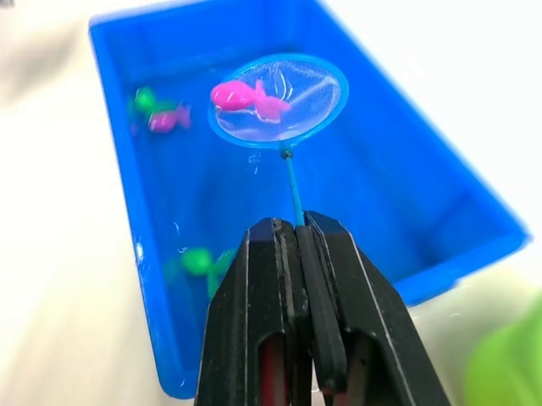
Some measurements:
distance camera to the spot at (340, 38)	260 mm
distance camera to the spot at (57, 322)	213 mm
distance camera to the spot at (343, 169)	252 mm
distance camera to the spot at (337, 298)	60 mm
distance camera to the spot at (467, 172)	182 mm
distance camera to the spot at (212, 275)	206 mm
